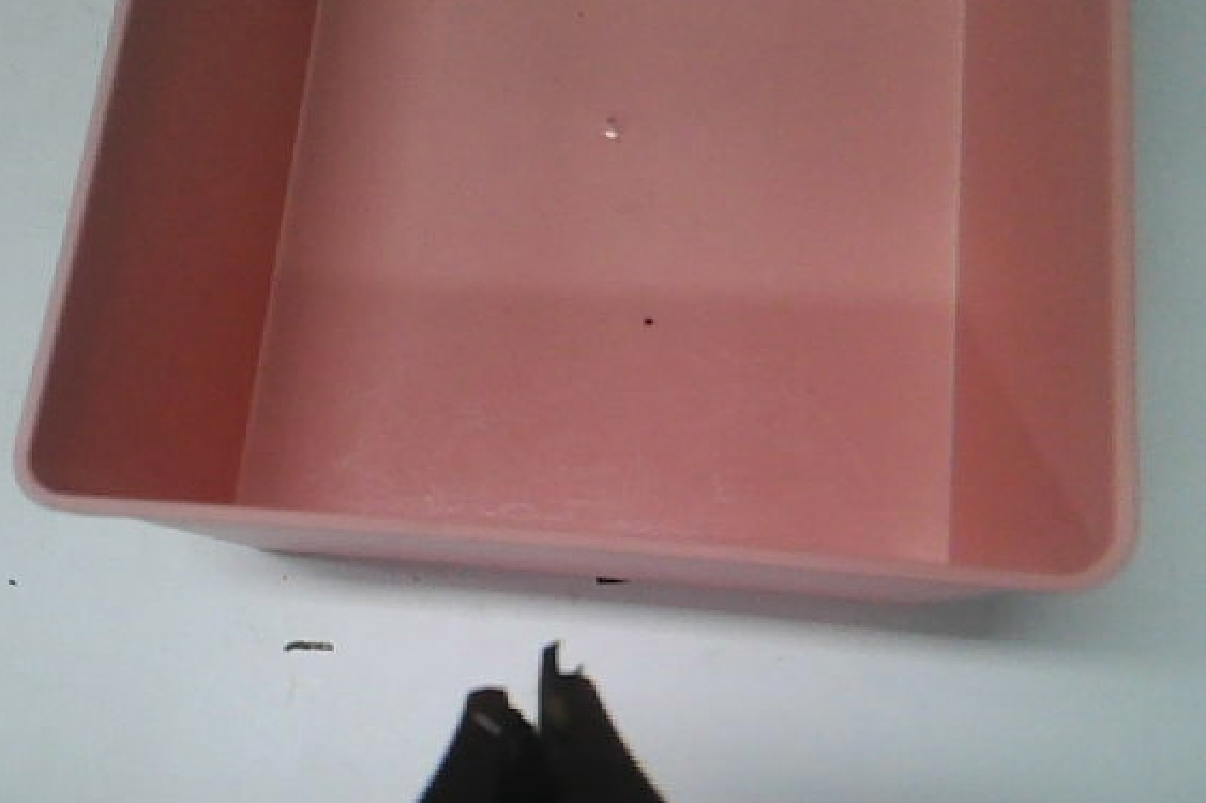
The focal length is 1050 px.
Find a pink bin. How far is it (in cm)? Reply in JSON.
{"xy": [714, 288], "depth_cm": 33.4}
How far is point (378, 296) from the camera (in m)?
0.349
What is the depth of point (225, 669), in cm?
32.9
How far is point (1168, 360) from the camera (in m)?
0.316
